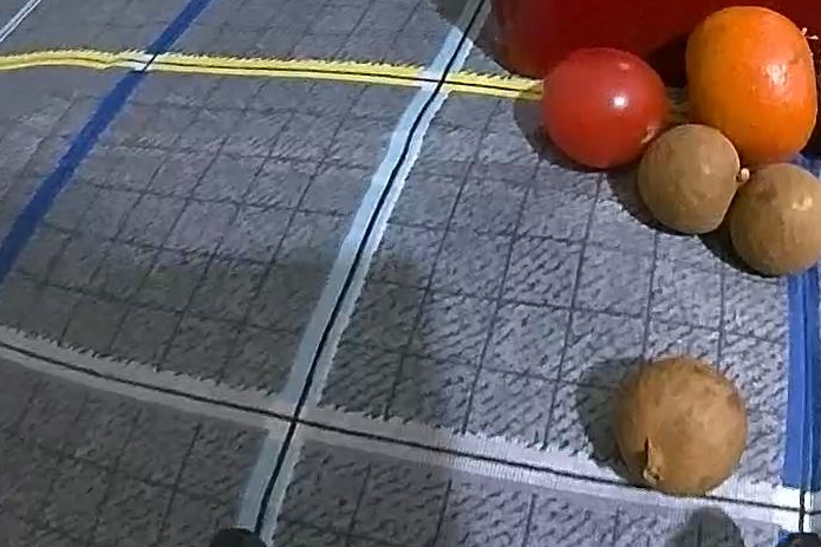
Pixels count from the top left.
<question>From the brown round fruit at pixel x=681, y=423, is the tomato at pixel x=603, y=97 down or up in the frame?
(A) up (B) down</question>
<answer>(A)</answer>
<question>Does the brown round fruit at pixel x=681, y=423 have a width below 1 cm?
(A) No (B) Yes</question>
<answer>(A)</answer>
